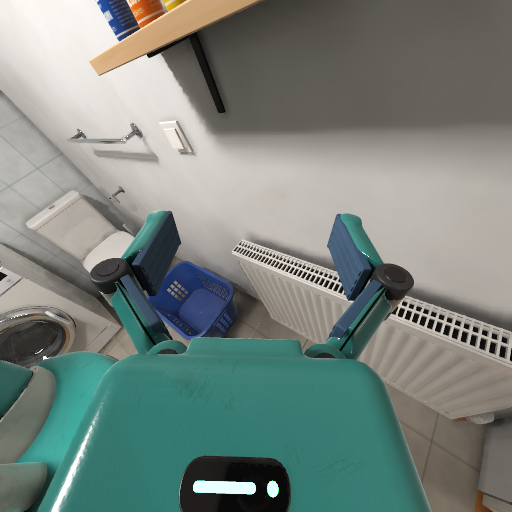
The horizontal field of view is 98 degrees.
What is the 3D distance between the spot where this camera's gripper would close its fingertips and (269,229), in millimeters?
595

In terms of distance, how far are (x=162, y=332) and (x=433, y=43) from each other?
376 millimetres

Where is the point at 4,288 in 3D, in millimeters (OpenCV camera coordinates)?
(-1302, 168, 1138)

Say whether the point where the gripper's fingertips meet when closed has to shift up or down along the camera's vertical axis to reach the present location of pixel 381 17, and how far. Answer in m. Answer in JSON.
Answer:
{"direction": "up", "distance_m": 0.248}

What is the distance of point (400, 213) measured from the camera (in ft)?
1.34

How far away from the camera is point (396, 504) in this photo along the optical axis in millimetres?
37

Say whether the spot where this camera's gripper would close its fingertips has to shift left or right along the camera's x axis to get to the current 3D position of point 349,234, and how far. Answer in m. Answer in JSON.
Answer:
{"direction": "right", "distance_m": 0.049}

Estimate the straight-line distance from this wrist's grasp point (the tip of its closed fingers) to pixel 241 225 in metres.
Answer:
0.69

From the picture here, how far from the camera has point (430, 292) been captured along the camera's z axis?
51.7 cm

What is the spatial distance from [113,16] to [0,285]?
56.52 inches

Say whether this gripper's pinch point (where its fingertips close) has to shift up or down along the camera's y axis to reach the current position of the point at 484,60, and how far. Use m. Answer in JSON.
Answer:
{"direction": "up", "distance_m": 0.184}

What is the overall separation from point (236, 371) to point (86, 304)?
196.5 centimetres

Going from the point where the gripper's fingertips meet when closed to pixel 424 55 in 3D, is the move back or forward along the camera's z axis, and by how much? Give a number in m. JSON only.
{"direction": "forward", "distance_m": 0.112}

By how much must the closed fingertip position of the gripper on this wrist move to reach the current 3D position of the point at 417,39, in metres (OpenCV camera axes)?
(0.179, -0.221, 0.106)

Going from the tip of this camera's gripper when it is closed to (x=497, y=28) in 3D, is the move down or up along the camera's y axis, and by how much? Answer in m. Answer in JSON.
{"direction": "up", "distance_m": 0.199}

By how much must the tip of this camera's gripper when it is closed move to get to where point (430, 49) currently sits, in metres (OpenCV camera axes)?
(0.193, -0.210, 0.106)

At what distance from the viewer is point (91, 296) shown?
192.8 centimetres

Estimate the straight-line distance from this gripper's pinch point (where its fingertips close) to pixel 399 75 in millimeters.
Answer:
304

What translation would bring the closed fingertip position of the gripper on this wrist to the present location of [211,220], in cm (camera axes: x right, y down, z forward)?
(-19.0, -13.6, 81.0)

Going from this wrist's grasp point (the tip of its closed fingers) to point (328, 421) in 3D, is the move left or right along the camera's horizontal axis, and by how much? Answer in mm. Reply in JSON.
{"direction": "right", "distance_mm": 16}
